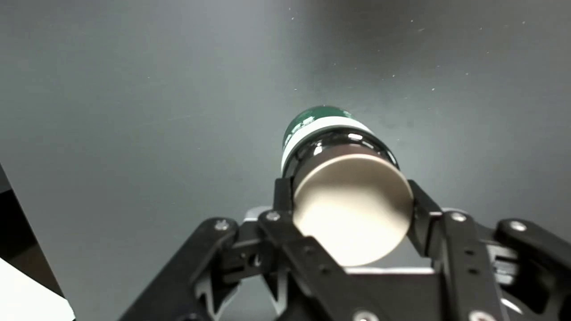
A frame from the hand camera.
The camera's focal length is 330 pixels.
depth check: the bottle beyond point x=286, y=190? yes
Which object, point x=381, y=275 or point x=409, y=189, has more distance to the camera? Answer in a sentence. Point x=409, y=189 is more distant.
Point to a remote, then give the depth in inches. This photo doesn't show any remote.
